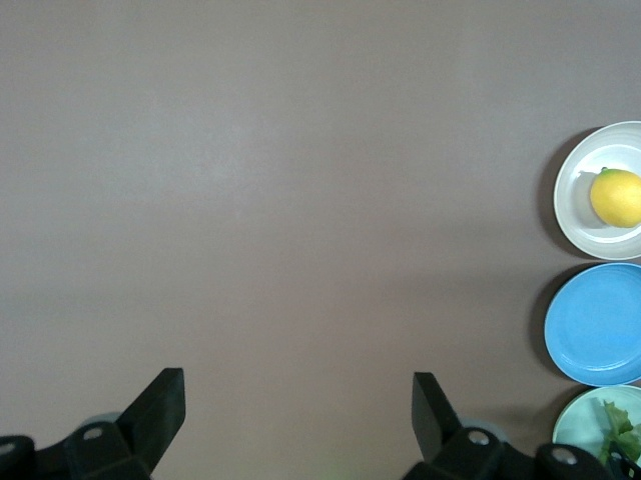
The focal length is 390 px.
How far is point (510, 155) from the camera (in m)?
0.575
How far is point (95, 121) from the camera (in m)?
0.579
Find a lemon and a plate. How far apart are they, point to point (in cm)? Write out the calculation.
Lemon: at (615, 192), depth ≈ 54.7 cm
Plate: at (593, 319), depth ≈ 60.6 cm
Offset in the image plane ≈ 19.3 cm
Depth offset = 60.6 - 54.7 = 5.9 cm
Straight-line distance = sqrt(offset in the image plane^2 + depth offset^2) = sqrt(19.3^2 + 5.9^2) = 20.2 cm
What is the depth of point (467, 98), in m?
0.563
